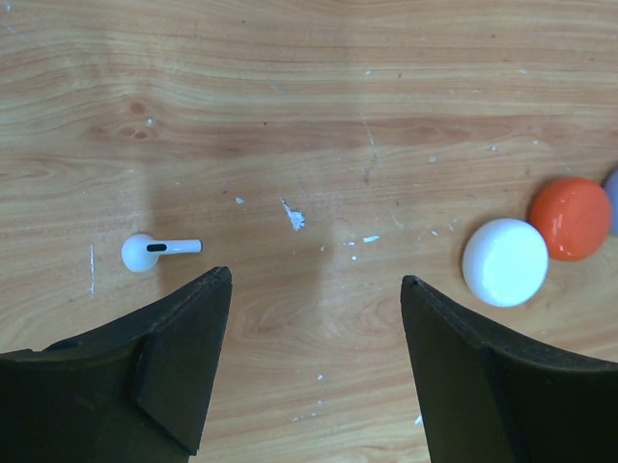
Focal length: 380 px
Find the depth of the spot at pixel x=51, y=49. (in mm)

Approximately 149 mm.

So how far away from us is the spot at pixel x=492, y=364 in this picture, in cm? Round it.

Approximately 7 cm.

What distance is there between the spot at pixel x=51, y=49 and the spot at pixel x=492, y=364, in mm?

Approximately 188 mm.

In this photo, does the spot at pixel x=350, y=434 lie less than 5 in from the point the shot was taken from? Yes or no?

No.

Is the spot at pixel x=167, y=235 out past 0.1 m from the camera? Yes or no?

Yes.

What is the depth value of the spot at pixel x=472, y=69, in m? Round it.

Approximately 0.20 m.

